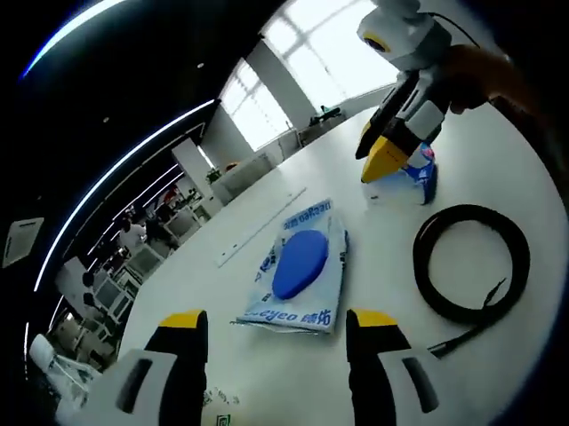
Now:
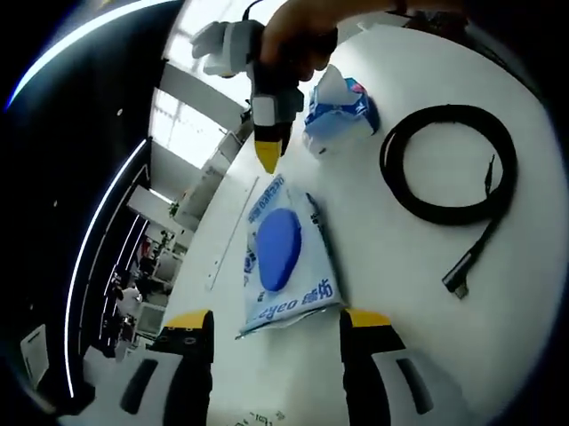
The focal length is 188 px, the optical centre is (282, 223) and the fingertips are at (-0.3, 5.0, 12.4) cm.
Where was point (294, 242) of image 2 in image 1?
[316, 267]
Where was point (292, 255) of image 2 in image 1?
[310, 277]
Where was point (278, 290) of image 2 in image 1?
[284, 300]
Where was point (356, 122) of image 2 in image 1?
[413, 187]
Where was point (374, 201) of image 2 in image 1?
[396, 265]
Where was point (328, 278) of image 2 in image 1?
[331, 310]
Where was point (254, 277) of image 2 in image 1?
[267, 278]
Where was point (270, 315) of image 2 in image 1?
[270, 317]
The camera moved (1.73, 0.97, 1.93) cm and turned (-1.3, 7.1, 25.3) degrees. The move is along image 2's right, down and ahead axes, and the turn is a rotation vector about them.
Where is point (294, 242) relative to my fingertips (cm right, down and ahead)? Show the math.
In image 1: (316, 267)
Lens distortion: too large to triangulate
Estimated depth ≈ 18.8 cm
Right of the camera = (x − centre x) × depth / focal length = (294 − 282) × 18.8 / 188 = 1.2 cm
Down from the camera = (y − centre y) × depth / focal length = (242 − 223) × 18.8 / 188 = 1.9 cm
Offset = (right, down, depth) − fingertips = (1.2, 1.9, 18.8) − (-0.3, 5.0, 12.4) = (1.5, -3.1, 6.4) cm
Between the fingers? no
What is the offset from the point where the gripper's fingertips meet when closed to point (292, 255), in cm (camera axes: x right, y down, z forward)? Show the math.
In image 1: (310, 277)
Lens distortion: too large to triangulate
Estimated depth ≈ 18.2 cm
Right of the camera = (x − centre x) × depth / focal length = (292 − 282) × 18.2 / 188 = 1.0 cm
Down from the camera = (y − centre y) × depth / focal length = (255 − 223) × 18.2 / 188 = 3.1 cm
Offset = (right, down, depth) − fingertips = (1.0, 3.1, 18.2) − (-0.3, 5.0, 12.4) = (1.3, -1.9, 5.8) cm
Between the fingers? no
